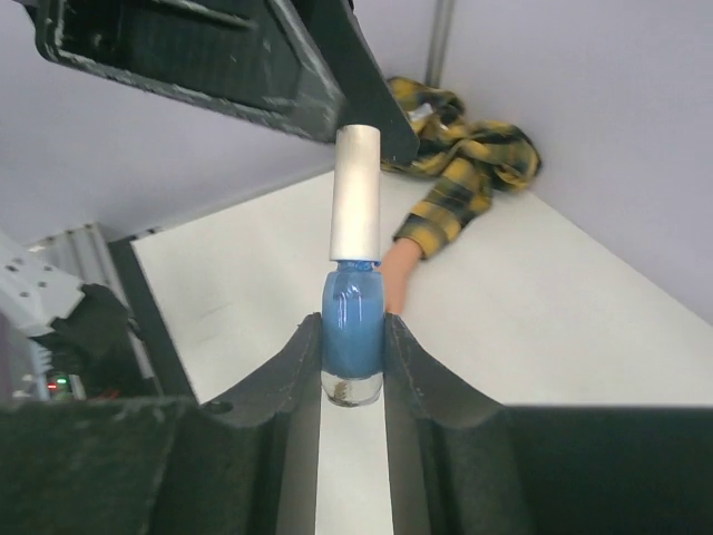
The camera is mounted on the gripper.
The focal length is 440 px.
The camera is separated from the plaid sleeve seen at (x=476, y=158) by 79.7 cm.
From the image, the width of the white cap seen at (x=358, y=169) is estimated at 1.5 cm.
The real-world length of the white cap seen at (x=358, y=169) comes to approximately 4.3 cm.
